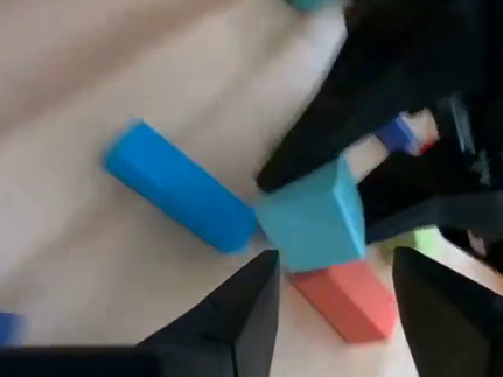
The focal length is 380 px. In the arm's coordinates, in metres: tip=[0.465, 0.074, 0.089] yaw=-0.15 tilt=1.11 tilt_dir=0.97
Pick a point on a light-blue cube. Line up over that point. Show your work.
Light-blue cube: pixel (309, 214)
Spot straight below the gripper: (179, 326)
Offset right in the picture ≈ -0.003 m
Offset up in the picture ≈ 0.018 m
Picture right, in the arm's axes = (cos(yaw), sin(yaw)) = (cos(-0.15), sin(-0.15)) = (0.989, -0.149)
Picture up, in the arm's axes = (-sin(yaw), cos(yaw)) = (0.149, 0.989)
Move = offset right * picture right + offset up * picture up = -0.003 * (0.989, -0.149) + 0.018 * (0.149, 0.989) = (0.000, 0.018) m
Goal = tip + move = (0.465, 0.074) + (0.000, 0.018) = (0.465, 0.092) m
Length of the move = sqrt(0.000^2 + 0.018^2) = 0.018 m
Already lined up (within 0.02 m)? 0.018 < 0.02, so yes
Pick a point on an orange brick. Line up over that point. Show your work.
Orange brick: pixel (343, 288)
Spot straight below the gripper: (179, 326)
Offset right in the picture ≈ 0.079 m
Offset up in the picture ≈ 0.029 m
Picture right, in the arm's axes = (cos(yaw), sin(yaw)) = (cos(-0.15), sin(-0.15)) = (0.989, -0.149)
Picture up, in the arm's axes = (-sin(yaw), cos(yaw)) = (0.149, 0.989)
Move = offset right * picture right + offset up * picture up = 0.079 * (0.989, -0.149) + 0.029 * (0.149, 0.989) = (0.082, 0.017) m
Goal = tip + move = (0.465, 0.074) + (0.082, 0.017) = (0.547, 0.091) m
Length of the move = sqrt(0.082^2 + 0.017^2) = 0.084 m
Already lined up (within 0.02 m)? 0.084 >= 0.02, so no
